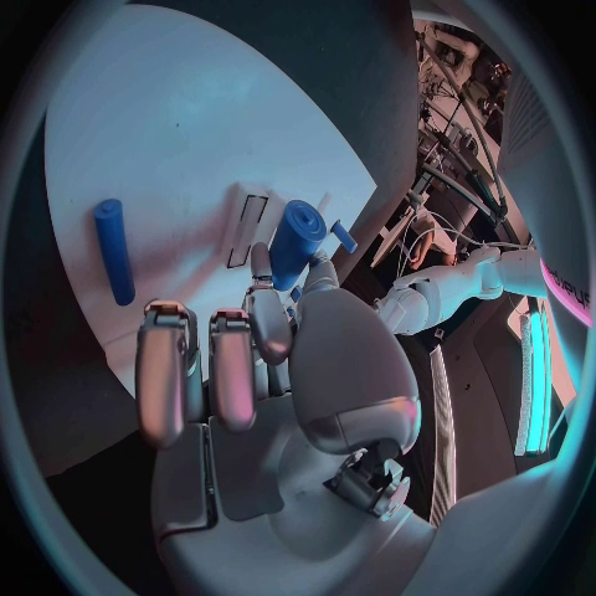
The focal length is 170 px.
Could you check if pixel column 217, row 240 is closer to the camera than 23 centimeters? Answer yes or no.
Yes.
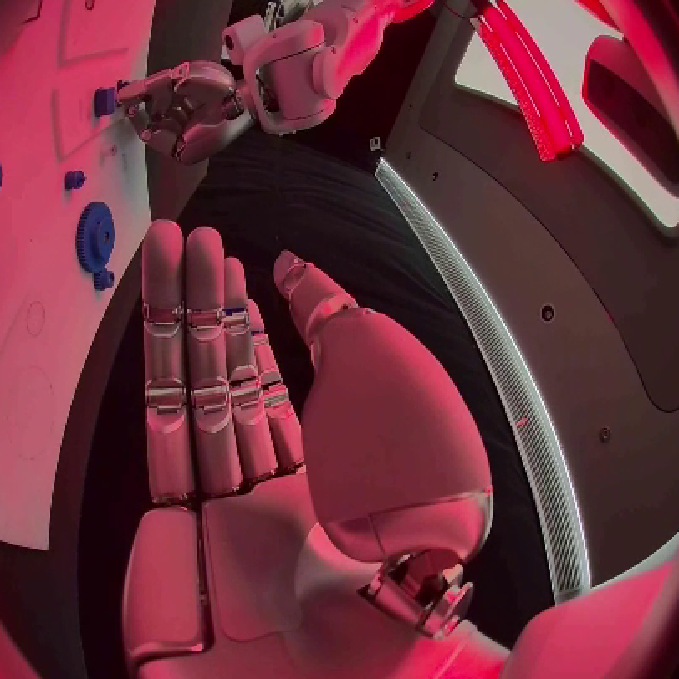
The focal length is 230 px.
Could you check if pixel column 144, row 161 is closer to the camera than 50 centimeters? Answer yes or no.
Yes.
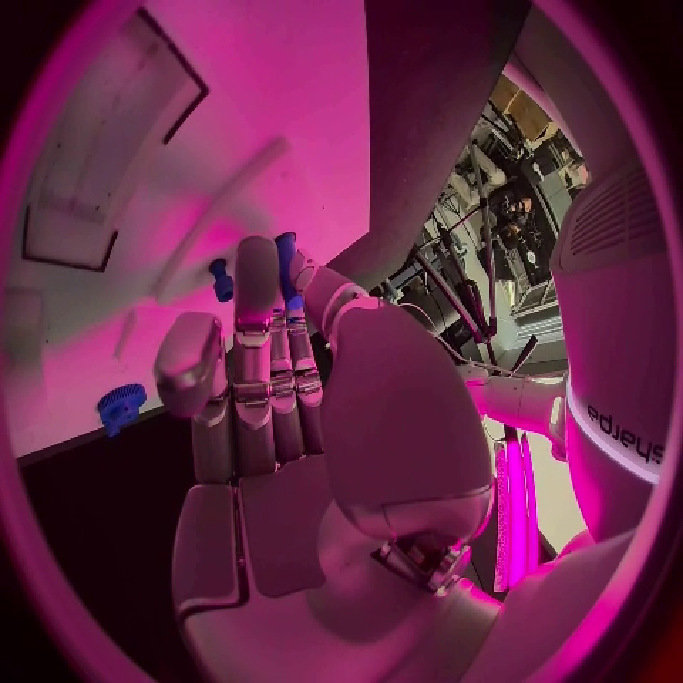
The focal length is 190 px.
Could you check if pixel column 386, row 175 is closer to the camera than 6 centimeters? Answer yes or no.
No.
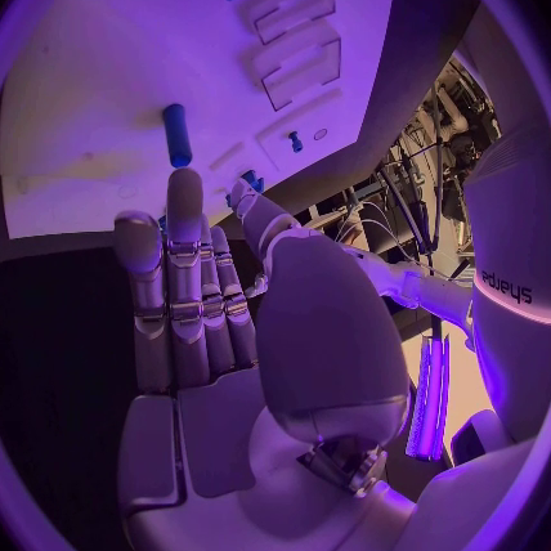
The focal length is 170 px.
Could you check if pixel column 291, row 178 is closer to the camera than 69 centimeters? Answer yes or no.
Yes.
